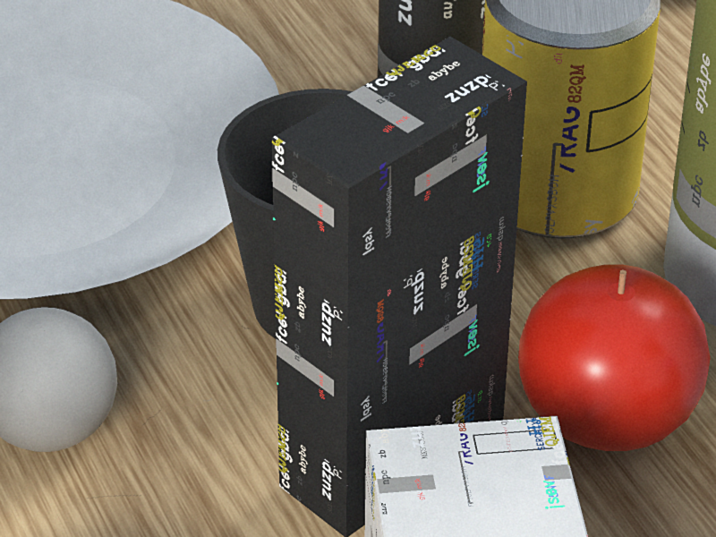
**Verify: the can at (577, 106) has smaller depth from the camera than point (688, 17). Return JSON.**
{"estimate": true}

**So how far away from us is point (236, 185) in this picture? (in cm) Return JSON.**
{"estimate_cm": 89.4}

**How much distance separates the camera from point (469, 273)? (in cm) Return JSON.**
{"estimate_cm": 83.2}

